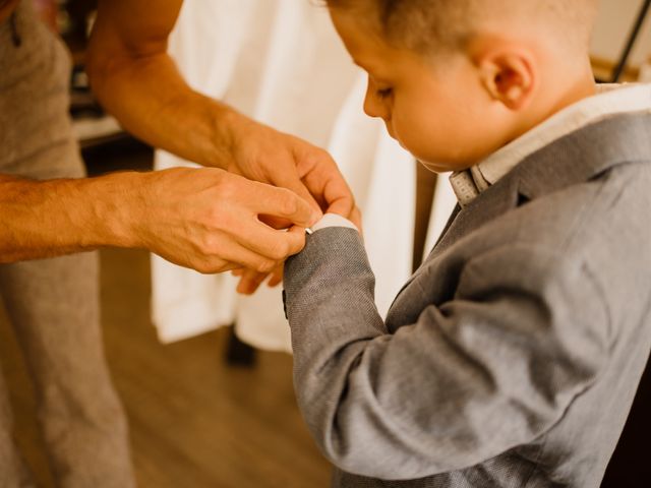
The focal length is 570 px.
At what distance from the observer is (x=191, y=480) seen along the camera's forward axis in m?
1.13

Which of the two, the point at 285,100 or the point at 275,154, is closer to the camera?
the point at 275,154

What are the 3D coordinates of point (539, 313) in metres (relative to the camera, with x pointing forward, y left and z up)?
(0.35, -0.13, -0.04)

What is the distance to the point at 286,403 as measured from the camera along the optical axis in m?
1.32

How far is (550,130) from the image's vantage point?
428 millimetres

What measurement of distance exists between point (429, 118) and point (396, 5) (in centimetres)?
9

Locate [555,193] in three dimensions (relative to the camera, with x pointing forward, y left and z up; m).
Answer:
(0.38, -0.15, 0.03)

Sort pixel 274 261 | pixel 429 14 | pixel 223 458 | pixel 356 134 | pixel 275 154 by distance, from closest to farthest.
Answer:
pixel 429 14, pixel 274 261, pixel 275 154, pixel 356 134, pixel 223 458

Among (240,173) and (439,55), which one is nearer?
(439,55)

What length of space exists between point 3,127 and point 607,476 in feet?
3.18

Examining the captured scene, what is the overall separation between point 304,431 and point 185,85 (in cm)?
78

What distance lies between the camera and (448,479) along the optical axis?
0.51 meters

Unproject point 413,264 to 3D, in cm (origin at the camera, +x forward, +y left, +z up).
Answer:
(112, -17, -4)

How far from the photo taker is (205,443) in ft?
3.95

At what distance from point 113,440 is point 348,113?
70 cm

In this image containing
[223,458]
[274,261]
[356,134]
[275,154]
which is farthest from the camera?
[223,458]

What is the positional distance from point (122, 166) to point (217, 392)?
3.92 feet

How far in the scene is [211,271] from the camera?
1.93ft

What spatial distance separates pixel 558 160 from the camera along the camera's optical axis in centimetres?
40

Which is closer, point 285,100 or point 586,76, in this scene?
point 586,76

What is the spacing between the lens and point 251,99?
1068mm

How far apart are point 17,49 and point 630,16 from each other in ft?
3.85

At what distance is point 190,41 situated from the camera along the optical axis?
3.39 feet
